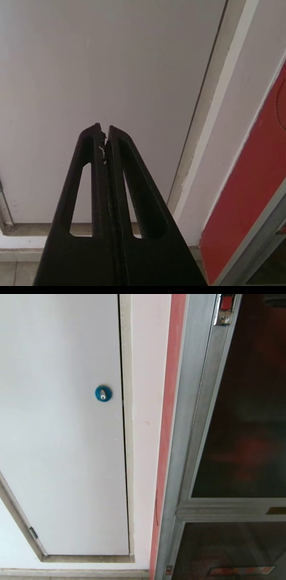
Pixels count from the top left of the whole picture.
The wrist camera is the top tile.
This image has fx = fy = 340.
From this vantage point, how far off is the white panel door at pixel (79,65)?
68.0 cm.
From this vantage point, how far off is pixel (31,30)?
60.8 cm.
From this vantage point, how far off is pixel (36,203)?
101.3 cm.
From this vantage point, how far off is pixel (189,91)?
77.6 cm.
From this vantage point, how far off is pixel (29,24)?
60.0 cm.
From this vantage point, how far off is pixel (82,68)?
68.7 cm.
